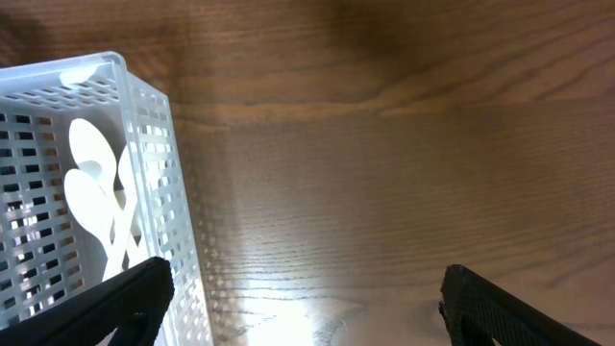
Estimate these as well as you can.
If I want the fingers aimed exactly at the white basket at <84, 86>, how do I shift them without going forward?
Left: 16.5 centimeters, then up: 3.3 centimeters.
After going 8 centimeters forward, am I still short of the white basket at <84, 86>? Answer yes or no.
Yes.
